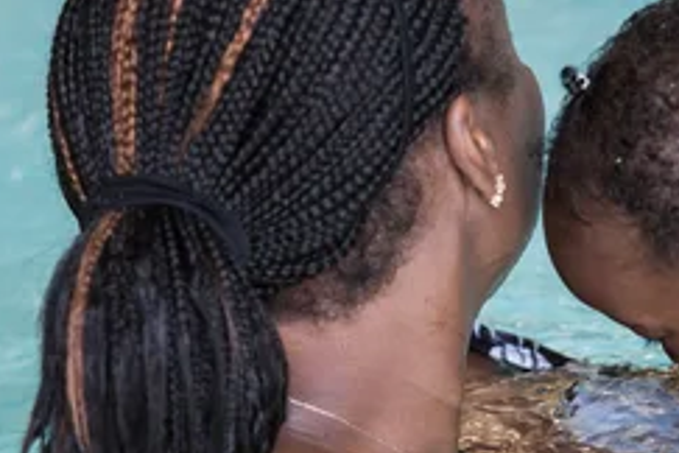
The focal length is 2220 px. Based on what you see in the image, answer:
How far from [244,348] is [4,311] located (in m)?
2.22

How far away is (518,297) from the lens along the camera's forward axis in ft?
14.0

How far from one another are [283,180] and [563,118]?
613 mm

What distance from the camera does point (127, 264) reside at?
7.23 feet

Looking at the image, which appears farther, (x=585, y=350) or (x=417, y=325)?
(x=585, y=350)

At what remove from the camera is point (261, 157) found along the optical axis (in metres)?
2.29

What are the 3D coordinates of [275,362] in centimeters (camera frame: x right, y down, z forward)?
(-7, 14, 229)

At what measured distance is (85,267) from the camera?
221 centimetres

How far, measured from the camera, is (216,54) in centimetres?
226

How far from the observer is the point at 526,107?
2558 mm

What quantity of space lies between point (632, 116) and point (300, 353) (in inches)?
21.5

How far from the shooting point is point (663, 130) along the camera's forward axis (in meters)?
2.68

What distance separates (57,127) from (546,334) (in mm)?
1851

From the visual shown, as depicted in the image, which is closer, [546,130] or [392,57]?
[392,57]

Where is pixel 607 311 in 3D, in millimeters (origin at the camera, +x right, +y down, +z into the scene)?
(351, 111, 2899)

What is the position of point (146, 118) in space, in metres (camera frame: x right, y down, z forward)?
(-0.19, -0.11, 2.26)

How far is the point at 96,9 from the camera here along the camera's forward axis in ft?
7.61

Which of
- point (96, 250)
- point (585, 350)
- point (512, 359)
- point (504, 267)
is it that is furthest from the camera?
point (585, 350)

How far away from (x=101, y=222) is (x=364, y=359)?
37 cm

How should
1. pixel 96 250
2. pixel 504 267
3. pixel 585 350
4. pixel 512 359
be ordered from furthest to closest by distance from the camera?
1. pixel 585 350
2. pixel 512 359
3. pixel 504 267
4. pixel 96 250

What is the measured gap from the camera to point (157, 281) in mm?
2204

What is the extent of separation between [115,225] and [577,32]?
10.8 ft

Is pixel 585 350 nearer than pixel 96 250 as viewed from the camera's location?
No
